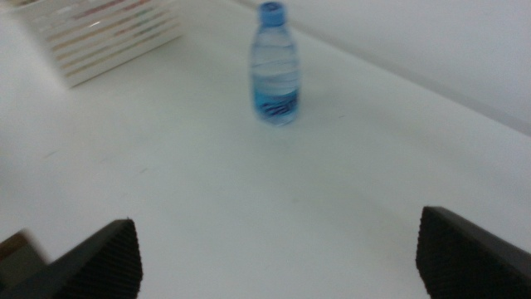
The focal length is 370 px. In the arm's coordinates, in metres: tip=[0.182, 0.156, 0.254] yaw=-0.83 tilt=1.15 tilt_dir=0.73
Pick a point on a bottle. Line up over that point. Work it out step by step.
Bottle: pixel (275, 70)
Going straight down, the gripper lands: below the image
Gap right in the image ≈ 0.009 m
Gap up in the image ≈ 0.340 m
Image right, in the arm's axes = (cos(yaw), sin(yaw)) = (cos(-0.83), sin(-0.83)) = (0.675, -0.738)
Image up, in the arm's axes = (-sin(yaw), cos(yaw)) = (0.738, 0.675)
Move = gap right × image right + gap up × image up = 0.009 × (0.675, -0.738) + 0.340 × (0.738, 0.675) = (0.257, 0.223) m
Target = tip + move = (0.182, 0.156) + (0.257, 0.223) = (0.439, 0.379) m
Length of the move = √(0.257² + 0.223²) = 0.340 m
Already lined up (within 0.02 m)? 0.340 ≥ 0.02, so no
